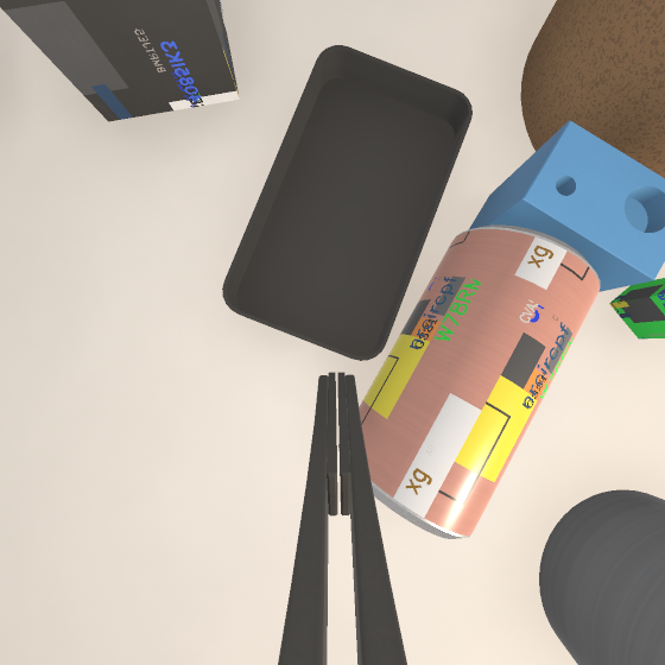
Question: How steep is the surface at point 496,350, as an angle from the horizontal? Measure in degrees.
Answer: 9°

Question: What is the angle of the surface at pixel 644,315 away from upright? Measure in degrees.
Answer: 0°

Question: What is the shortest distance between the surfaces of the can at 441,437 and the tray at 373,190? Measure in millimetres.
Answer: 4 mm

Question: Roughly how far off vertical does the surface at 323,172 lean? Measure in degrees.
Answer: 90°

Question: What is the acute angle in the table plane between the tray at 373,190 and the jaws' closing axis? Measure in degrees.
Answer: 68°

